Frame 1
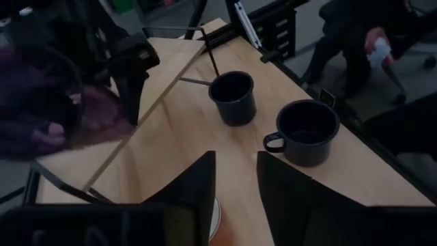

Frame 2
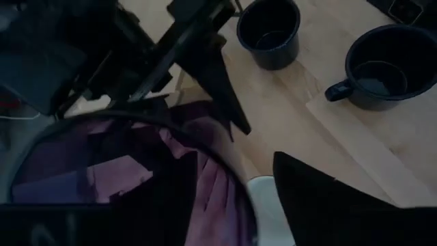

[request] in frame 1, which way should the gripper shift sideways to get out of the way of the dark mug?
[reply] Left.
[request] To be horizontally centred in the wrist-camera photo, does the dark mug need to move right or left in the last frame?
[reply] Left.
